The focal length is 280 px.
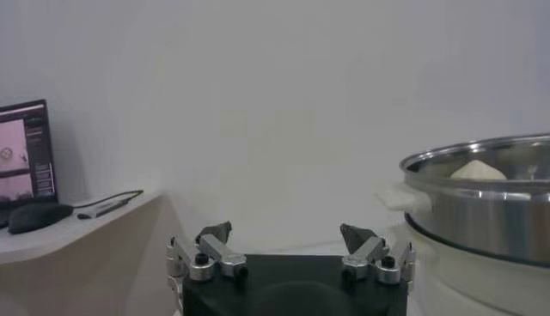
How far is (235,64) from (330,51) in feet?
0.737

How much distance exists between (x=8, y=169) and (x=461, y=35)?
3.646 feet

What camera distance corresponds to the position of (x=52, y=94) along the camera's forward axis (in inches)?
28.65

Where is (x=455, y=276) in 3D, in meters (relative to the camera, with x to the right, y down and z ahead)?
(0.190, 0.124, 0.296)

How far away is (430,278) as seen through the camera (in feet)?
1.134

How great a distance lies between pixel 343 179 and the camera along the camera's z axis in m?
0.672

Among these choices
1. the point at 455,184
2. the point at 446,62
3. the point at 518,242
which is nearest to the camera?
the point at 518,242

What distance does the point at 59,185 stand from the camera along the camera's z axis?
2.456 ft

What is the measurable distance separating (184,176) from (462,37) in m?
0.721

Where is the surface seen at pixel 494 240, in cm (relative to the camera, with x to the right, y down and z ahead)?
(19.8, 7.3, 25.3)

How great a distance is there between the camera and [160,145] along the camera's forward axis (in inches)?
27.91

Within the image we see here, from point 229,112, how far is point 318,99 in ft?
0.706

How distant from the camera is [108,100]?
712 mm

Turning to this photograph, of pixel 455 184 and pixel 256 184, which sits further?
pixel 256 184

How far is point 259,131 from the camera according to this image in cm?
68.0

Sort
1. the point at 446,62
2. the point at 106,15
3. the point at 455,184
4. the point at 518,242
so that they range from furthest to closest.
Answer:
the point at 106,15 > the point at 446,62 > the point at 455,184 > the point at 518,242

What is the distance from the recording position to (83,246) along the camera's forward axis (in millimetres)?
755

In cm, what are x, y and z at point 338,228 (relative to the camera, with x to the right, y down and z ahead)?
(15.0, 16.9, 68.5)

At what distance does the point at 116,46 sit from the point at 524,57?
0.940m

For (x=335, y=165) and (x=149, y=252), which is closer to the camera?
(x=335, y=165)

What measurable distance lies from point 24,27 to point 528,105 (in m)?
1.215

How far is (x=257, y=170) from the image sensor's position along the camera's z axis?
69.0cm

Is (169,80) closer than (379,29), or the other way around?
(379,29)
